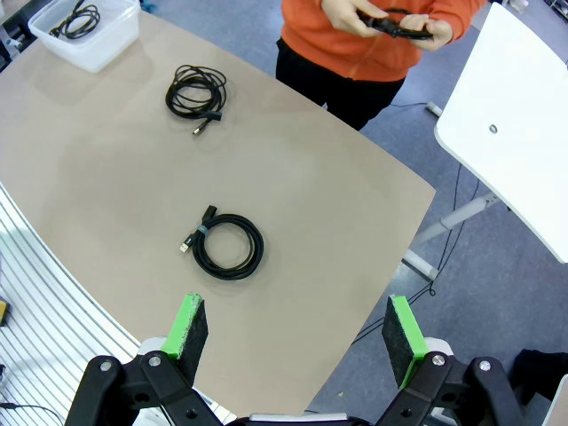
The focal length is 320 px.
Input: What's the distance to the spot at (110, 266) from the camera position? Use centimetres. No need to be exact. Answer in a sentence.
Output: Looking through the camera, the spot at (110, 266) is about 53 centimetres away.
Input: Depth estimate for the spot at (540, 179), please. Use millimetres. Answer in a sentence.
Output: The spot at (540, 179) sits 742 millimetres from the camera.
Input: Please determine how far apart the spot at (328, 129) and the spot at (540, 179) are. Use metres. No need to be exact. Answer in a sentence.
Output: The spot at (540, 179) lies at a distance from the spot at (328, 129) of about 0.68 metres.
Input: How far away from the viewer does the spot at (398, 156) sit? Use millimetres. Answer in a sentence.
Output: The camera sees the spot at (398, 156) at a depth of 1740 millimetres.
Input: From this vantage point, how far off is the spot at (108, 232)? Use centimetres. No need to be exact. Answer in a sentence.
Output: From the lens, the spot at (108, 232) is about 54 centimetres away.
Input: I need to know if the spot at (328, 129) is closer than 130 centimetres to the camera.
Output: Yes
